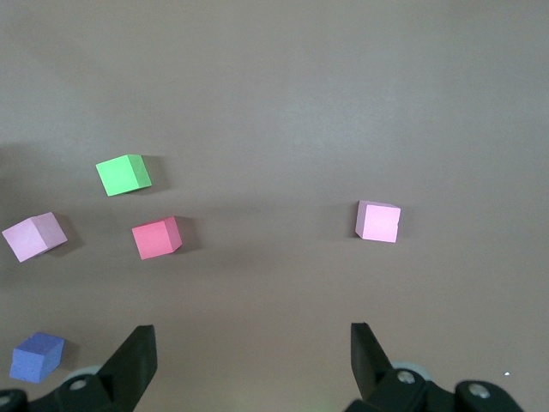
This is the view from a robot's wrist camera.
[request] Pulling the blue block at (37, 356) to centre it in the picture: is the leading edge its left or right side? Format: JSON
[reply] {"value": "right"}
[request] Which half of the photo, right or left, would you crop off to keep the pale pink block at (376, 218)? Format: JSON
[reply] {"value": "left"}
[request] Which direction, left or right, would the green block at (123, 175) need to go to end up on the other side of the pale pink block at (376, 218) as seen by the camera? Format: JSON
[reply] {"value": "right"}
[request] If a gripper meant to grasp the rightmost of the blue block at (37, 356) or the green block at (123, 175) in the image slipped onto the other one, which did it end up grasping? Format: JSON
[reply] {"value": "the blue block"}
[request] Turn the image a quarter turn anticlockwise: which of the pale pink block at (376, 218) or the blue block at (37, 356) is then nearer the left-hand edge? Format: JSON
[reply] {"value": "the pale pink block"}
